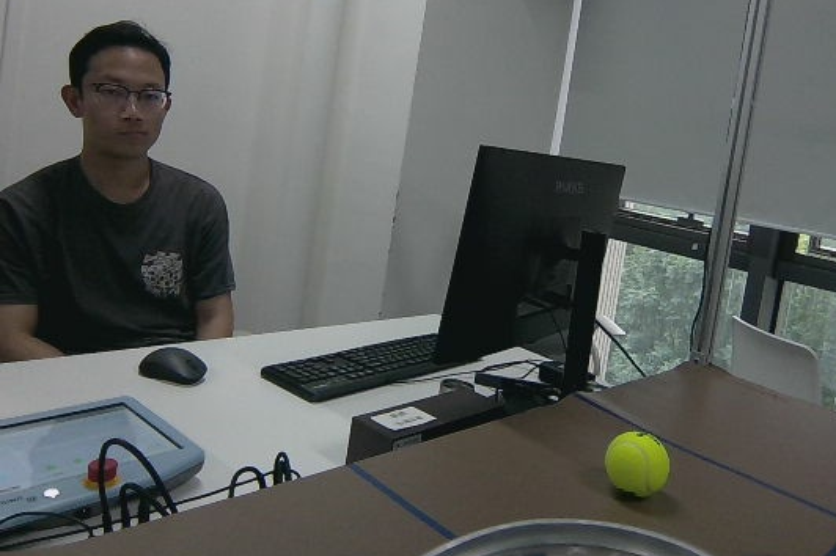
the ball width (real):
69 millimeters
